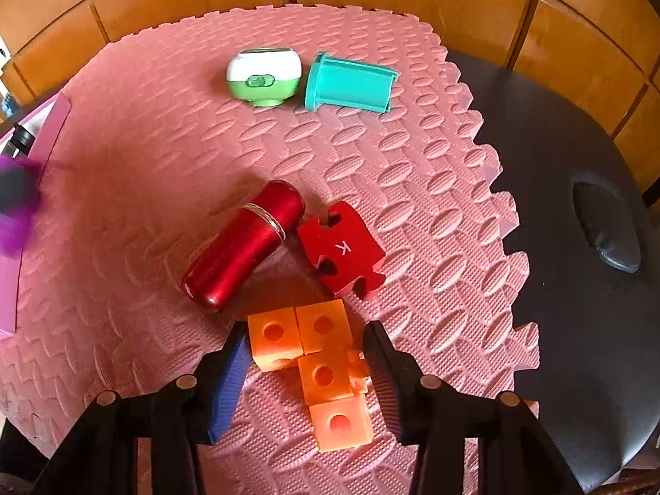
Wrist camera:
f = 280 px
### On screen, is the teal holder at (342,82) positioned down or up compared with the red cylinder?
up

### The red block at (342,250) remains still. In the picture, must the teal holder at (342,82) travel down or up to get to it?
down

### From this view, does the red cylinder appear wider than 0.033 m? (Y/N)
N

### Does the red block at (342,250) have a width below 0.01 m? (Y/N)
N

